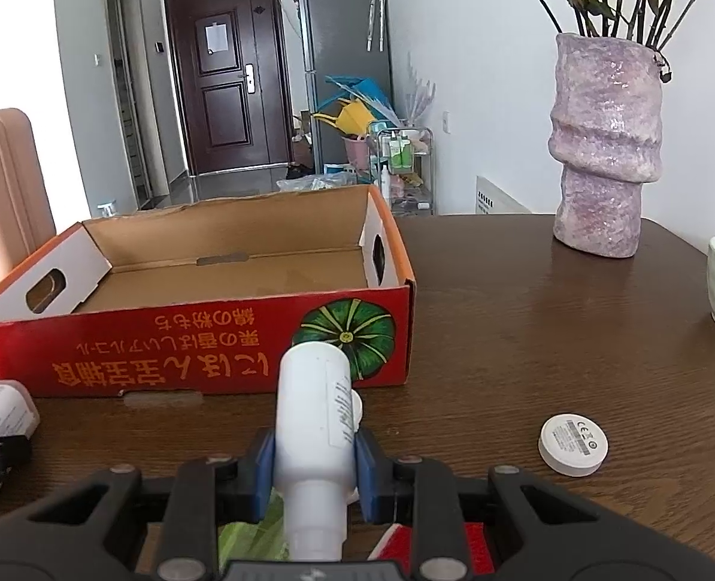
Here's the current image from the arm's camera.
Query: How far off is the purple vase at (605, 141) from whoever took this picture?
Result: I'd estimate 0.383 m.
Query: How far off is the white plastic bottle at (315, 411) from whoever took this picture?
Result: I'd estimate 0.133 m.
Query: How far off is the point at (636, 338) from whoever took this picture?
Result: I'd estimate 0.307 m.
